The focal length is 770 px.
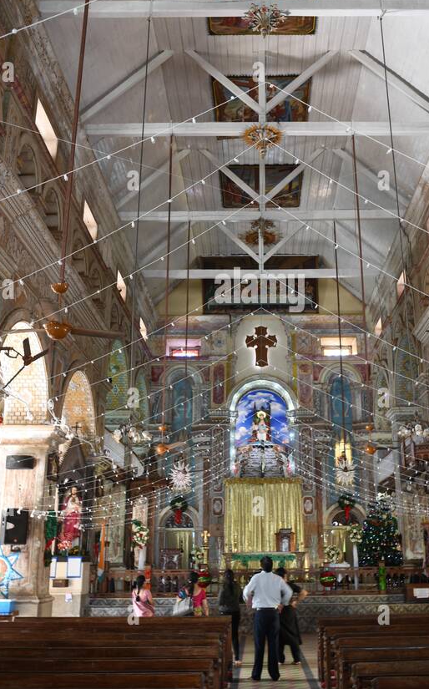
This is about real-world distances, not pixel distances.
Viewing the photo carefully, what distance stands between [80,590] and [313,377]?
1453cm

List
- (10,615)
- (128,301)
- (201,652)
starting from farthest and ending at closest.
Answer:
(128,301) > (10,615) > (201,652)

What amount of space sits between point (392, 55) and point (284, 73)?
136 inches

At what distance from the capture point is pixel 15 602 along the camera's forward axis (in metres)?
13.9

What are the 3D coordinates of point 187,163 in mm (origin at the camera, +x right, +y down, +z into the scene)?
(-804, -5441, 23060)

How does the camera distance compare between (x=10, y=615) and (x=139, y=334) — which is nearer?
(x=10, y=615)

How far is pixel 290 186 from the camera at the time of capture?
81.3ft

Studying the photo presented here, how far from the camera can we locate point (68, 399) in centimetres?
1804

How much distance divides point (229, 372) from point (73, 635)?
20.1m

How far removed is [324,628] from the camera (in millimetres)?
9338

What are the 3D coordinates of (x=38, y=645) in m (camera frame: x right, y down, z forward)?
(-1.74, 2.98, 7.81)

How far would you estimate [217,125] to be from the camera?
1656 cm

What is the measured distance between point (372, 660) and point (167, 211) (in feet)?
56.0

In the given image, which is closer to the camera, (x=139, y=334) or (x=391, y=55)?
(x=391, y=55)

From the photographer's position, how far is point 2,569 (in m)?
14.0

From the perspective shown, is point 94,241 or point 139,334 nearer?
point 94,241

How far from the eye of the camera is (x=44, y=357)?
14151 mm

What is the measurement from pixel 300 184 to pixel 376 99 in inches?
250

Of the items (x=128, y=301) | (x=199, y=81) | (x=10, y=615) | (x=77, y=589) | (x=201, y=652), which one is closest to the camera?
(x=201, y=652)

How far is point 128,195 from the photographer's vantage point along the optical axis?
2083 centimetres

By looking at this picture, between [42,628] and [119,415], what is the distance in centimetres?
1111

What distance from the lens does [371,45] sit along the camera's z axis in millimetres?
17046

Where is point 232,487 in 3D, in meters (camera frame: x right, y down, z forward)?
(0.64, 4.93, 26.76)
